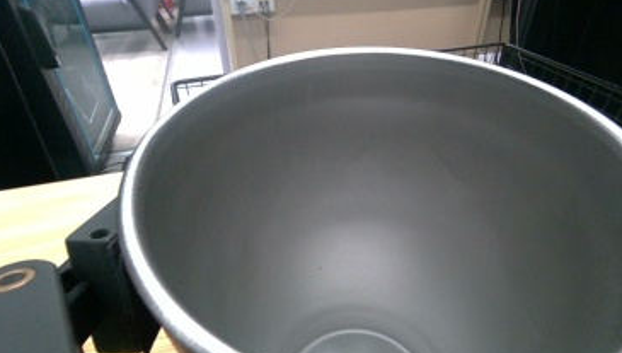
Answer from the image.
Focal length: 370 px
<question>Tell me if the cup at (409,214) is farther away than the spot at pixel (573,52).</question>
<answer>no</answer>
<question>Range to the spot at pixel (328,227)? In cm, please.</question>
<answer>That's 14.8 centimetres.</answer>
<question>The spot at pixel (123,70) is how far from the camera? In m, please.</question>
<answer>That's 2.630 metres.</answer>
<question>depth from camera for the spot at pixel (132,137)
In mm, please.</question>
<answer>Its depth is about 1876 millimetres.</answer>
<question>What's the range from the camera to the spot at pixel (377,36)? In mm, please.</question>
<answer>I'd estimate 1654 millimetres.</answer>
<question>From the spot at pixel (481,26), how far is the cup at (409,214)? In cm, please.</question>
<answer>That's roughly 192.8 centimetres.</answer>
